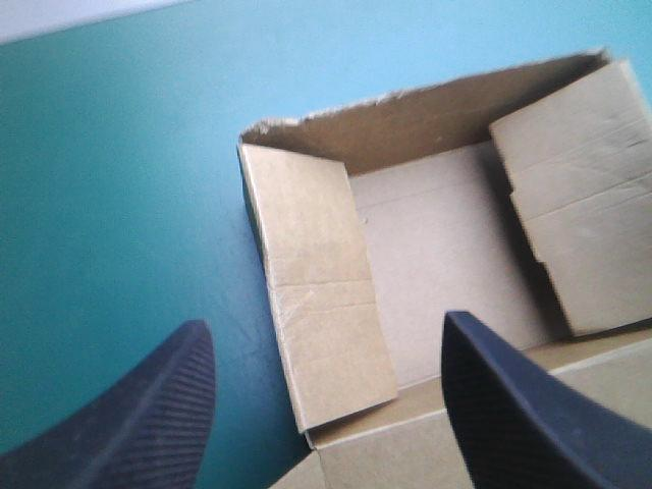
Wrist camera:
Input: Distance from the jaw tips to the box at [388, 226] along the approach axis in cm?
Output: 30.0 cm.
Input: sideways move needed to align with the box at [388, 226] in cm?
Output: 5.8 cm to the right.
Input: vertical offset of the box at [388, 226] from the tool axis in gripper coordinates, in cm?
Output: 8.7 cm down.
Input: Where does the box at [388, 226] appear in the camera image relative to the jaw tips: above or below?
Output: Above.
